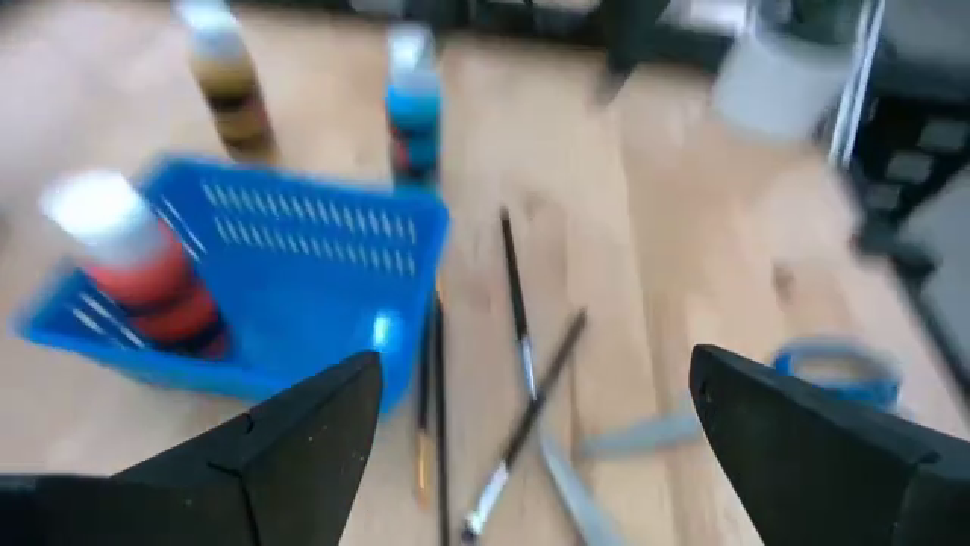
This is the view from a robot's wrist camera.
Determine the vertical component, in the gripper camera image, of the red-and-white bottle at pixel x=131, y=249's offset from the gripper's pointing line. Write "NOT_FOUND" for anything that's not in the picture.
0.3 cm up
whats the distance gripper tips -> the blue bottle
Write "NOT_FOUND" for anything that's not in the picture.
21.5 cm
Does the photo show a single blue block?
No
At which pixel can you see a brown bottle, and how far away, in centimetres? Write "NOT_FOUND" for anything that's not in the picture.
x=228, y=84, 28.8 cm
